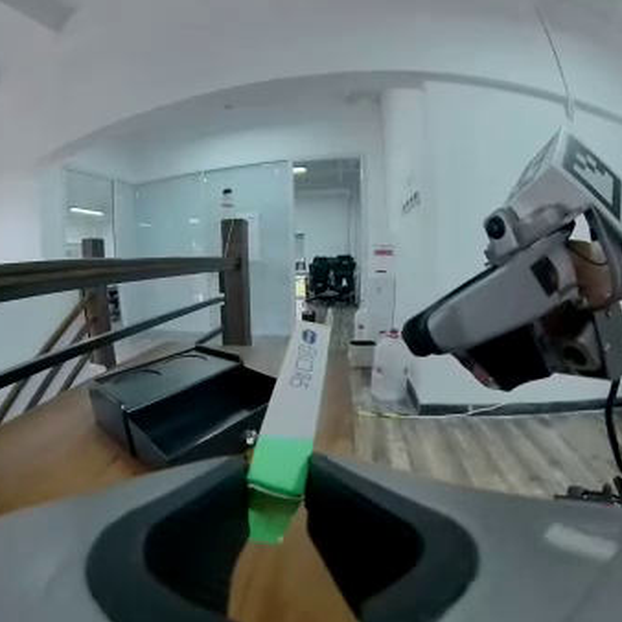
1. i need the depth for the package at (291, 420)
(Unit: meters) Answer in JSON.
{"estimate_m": 0.110}
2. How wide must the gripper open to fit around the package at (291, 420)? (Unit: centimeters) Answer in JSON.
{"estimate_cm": 2.1}
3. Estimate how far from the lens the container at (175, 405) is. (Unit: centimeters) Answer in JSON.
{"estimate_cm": 39.4}
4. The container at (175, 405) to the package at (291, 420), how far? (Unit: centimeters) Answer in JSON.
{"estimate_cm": 33.5}
